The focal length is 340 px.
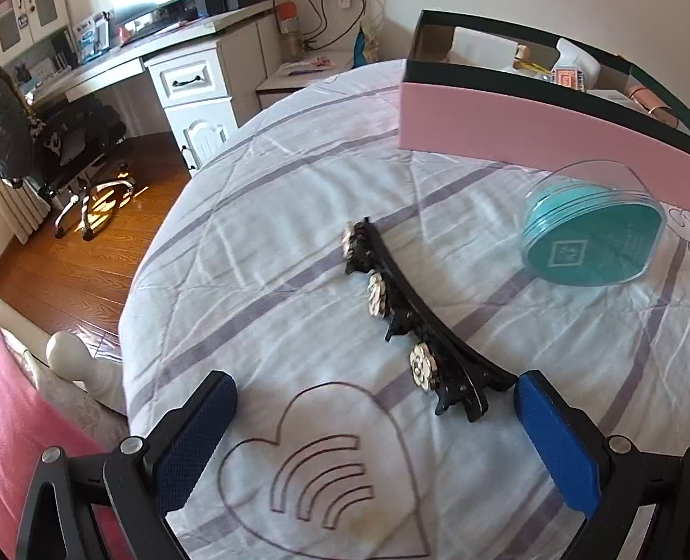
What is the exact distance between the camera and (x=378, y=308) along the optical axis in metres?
0.120

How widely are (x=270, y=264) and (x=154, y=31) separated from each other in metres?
1.530

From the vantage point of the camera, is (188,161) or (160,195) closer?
(188,161)

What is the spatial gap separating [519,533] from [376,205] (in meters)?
0.151

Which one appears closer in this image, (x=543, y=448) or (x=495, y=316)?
(x=543, y=448)

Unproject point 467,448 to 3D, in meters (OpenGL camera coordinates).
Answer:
(0.038, -0.054, -0.092)

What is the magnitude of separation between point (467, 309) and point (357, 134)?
14.0cm

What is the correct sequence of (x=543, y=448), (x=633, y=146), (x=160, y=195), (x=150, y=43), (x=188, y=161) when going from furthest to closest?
(x=160, y=195) → (x=188, y=161) → (x=150, y=43) → (x=633, y=146) → (x=543, y=448)

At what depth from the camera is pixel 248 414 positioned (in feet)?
0.345

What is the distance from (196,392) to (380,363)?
0.062m

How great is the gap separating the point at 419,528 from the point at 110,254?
5.135ft

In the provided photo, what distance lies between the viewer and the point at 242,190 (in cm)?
17.5

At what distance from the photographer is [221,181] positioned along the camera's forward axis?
0.185m

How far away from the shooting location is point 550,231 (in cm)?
10.7

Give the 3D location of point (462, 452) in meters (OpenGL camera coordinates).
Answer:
(0.036, -0.055, -0.091)

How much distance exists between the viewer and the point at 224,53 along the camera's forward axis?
30.30 inches

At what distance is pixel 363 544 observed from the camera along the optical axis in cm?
7.7

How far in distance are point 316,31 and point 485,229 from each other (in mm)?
1357

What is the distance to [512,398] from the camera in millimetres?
100

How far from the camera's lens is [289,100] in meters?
0.248

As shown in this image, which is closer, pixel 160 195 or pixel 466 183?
pixel 466 183

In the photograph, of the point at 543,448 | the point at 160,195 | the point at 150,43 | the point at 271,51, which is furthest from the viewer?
the point at 160,195

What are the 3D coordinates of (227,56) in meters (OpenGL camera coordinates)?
(-0.364, 0.657, -0.788)
